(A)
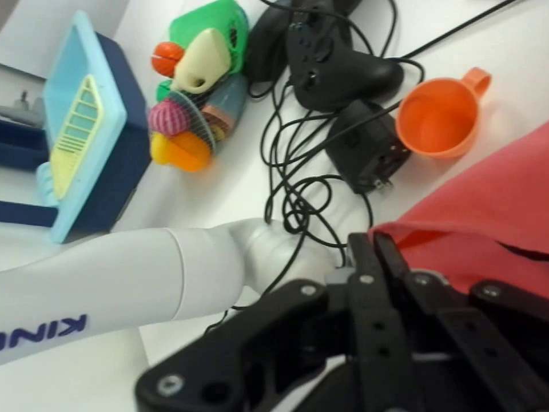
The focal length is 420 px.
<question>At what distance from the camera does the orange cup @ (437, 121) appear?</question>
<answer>32.9 centimeters</answer>
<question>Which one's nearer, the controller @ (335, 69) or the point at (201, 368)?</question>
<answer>the point at (201, 368)</answer>
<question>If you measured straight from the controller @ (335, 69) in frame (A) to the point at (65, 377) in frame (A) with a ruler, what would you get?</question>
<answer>59.4 centimeters</answer>
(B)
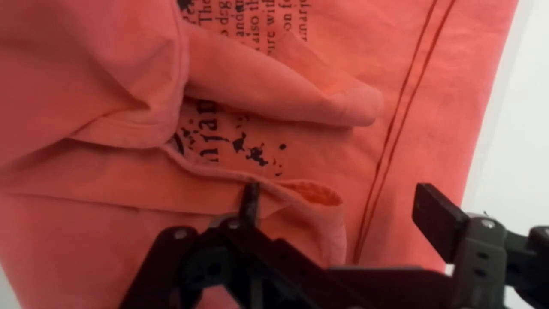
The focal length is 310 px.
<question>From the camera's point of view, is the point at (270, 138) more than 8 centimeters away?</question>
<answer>yep</answer>
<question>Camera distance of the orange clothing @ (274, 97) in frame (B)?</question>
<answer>14.3 centimeters</answer>
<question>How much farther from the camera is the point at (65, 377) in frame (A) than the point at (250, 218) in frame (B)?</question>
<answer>51.9 centimeters</answer>
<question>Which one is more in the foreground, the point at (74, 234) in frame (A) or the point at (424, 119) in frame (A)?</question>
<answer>the point at (424, 119) in frame (A)</answer>
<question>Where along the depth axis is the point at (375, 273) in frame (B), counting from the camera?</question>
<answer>9.4 centimeters</answer>
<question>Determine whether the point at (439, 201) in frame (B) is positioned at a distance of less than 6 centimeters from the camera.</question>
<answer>nope</answer>
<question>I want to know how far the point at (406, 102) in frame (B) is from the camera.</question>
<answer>17.3 centimeters</answer>
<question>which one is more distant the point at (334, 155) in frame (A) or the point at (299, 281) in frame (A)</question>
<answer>the point at (334, 155) in frame (A)</answer>
